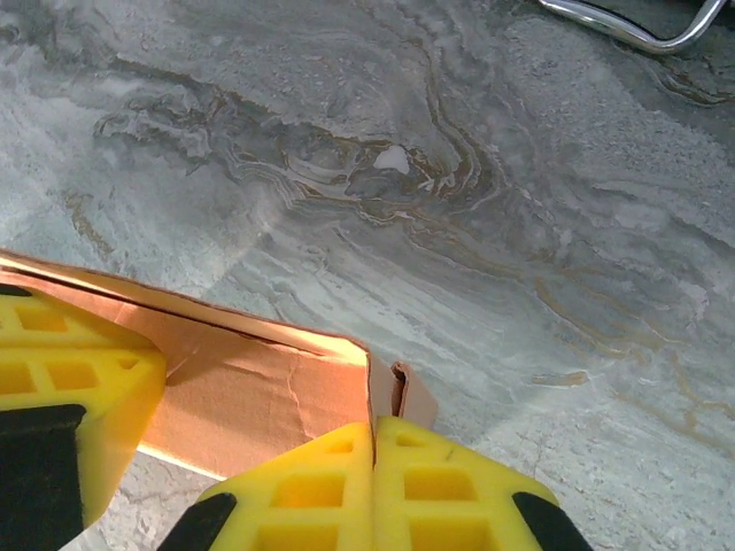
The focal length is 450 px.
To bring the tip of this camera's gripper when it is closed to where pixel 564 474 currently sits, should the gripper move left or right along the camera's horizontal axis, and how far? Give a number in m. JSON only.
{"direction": "right", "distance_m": 0.082}

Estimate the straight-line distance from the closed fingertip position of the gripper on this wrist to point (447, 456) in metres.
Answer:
0.023

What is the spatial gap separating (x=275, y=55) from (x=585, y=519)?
325mm

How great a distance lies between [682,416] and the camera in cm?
18.8

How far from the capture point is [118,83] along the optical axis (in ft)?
1.103

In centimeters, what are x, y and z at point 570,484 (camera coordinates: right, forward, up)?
(8.5, 18.8, -8.8)

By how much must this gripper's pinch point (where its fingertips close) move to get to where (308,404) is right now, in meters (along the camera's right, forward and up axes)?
(-0.017, 0.026, 0.001)

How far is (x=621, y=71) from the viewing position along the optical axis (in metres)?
0.253

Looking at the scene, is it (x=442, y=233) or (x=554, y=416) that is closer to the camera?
(x=554, y=416)

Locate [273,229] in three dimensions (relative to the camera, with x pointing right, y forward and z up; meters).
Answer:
(-0.056, 0.263, 0.028)

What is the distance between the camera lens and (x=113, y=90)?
1.099 ft

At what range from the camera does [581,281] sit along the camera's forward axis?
0.711ft

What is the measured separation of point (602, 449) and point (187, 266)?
0.234 meters

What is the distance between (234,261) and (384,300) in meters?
0.092

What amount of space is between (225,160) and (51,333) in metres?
0.202

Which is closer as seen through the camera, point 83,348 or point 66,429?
point 66,429

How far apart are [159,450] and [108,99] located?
30.5 centimetres

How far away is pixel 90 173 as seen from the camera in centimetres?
30.9

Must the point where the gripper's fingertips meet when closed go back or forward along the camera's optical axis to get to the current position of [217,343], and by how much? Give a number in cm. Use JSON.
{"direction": "forward", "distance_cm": 3.5}

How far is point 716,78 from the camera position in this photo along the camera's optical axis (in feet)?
0.786

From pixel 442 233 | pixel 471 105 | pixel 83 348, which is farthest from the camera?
pixel 471 105

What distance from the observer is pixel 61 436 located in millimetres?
86

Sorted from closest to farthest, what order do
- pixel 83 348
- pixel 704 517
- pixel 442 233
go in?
pixel 83 348 → pixel 704 517 → pixel 442 233

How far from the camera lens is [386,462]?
2.88 inches

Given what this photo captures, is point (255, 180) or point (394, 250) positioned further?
point (255, 180)

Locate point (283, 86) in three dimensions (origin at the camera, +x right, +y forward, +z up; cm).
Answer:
(-5.8, 30.1, 12.8)

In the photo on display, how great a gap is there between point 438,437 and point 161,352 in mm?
86
